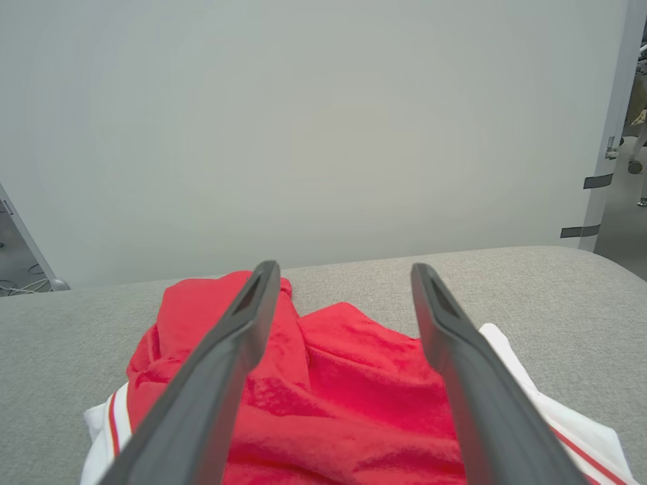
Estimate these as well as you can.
Comparing how far pixel 279,462 and pixel 187,460 are from the camera, the nearer is pixel 187,460.
Between pixel 170,103 and pixel 604,67, the one closer to the camera is pixel 604,67.
From the lens, pixel 295,186 is about 618 mm away.
Seen from the camera, pixel 302,87 lies at a depth of 534 mm.
